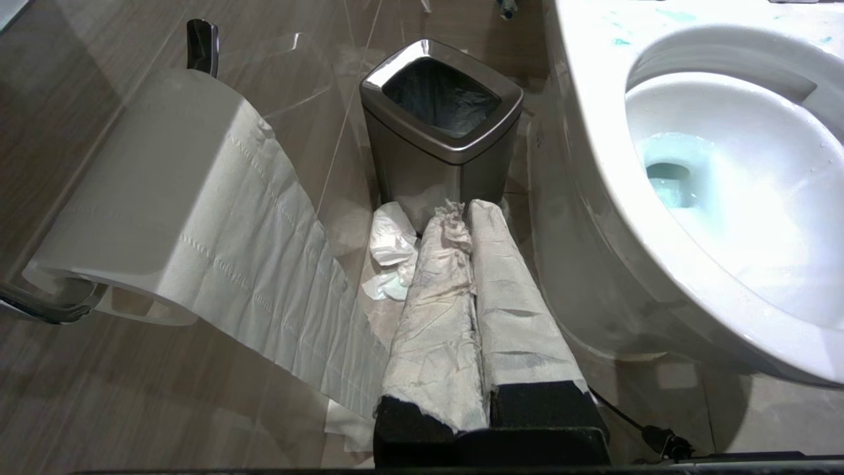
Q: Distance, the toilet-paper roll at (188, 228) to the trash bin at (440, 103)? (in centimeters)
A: Roughly 64 centimeters.
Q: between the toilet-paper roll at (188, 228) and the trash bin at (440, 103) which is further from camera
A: The trash bin.
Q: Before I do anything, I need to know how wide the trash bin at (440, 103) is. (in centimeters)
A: Roughly 26 centimeters.
